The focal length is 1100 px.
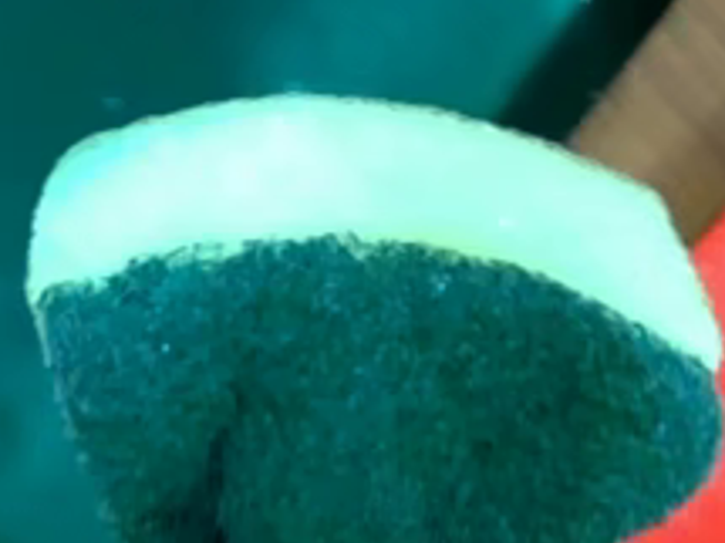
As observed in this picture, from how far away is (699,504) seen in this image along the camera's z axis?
1.182 ft

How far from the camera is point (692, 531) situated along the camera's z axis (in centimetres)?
36.0

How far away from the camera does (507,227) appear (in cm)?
7.3

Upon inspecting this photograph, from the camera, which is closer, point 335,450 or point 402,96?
point 335,450

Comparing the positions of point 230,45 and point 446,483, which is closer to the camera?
point 446,483

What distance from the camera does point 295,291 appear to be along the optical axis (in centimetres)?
7.0

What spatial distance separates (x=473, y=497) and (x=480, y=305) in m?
0.018

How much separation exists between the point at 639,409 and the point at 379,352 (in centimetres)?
1.8

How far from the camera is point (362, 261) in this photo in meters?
0.069

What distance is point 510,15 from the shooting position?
0.324 metres

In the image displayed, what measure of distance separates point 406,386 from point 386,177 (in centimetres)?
1.4

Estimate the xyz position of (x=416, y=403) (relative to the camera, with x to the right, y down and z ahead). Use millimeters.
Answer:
(4, 9, 76)

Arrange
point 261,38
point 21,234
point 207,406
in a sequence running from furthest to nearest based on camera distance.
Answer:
point 261,38 → point 21,234 → point 207,406

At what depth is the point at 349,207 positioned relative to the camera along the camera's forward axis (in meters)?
0.071

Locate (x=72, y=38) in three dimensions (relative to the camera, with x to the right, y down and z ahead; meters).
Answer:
(-0.074, -0.060, 0.276)

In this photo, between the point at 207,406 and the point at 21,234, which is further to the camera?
the point at 21,234

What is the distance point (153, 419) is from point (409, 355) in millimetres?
18

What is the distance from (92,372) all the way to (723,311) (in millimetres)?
319

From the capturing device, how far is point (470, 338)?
0.239ft

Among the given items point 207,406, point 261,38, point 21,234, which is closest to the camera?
point 207,406

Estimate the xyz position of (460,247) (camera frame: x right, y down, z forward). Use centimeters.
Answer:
(0.6, -0.2, 7.1)

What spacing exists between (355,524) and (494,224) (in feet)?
0.078

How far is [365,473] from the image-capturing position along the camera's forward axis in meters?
0.077
